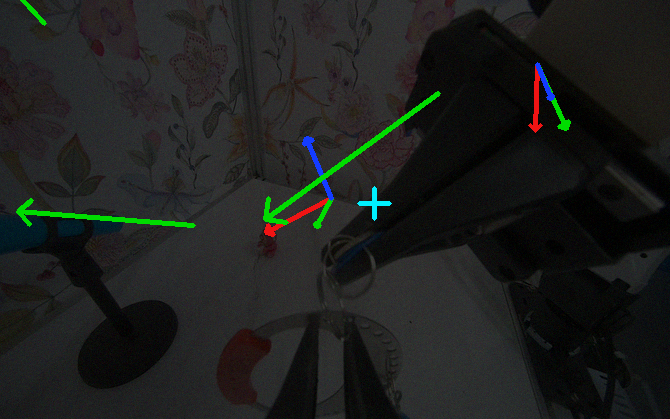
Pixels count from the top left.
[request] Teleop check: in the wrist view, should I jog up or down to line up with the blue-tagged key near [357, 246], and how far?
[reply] Up by 4.2 centimetres.
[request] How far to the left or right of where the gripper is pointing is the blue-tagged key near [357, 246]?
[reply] Right by 0.9 centimetres.
